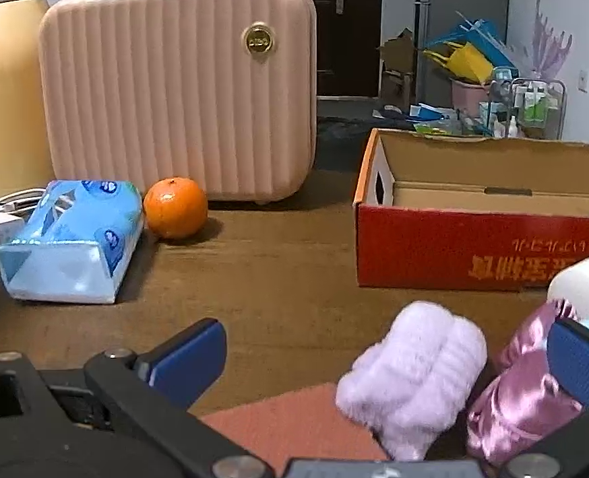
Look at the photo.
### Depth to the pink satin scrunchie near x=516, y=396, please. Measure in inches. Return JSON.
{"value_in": 8.3}

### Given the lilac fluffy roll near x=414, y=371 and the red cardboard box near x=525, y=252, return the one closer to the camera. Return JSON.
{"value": "lilac fluffy roll"}

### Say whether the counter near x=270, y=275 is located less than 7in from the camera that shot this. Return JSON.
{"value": false}

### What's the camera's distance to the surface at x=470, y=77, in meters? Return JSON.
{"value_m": 2.427}

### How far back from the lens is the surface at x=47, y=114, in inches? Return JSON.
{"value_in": 19.8}

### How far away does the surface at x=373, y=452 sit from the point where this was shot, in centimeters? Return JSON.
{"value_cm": 21.0}

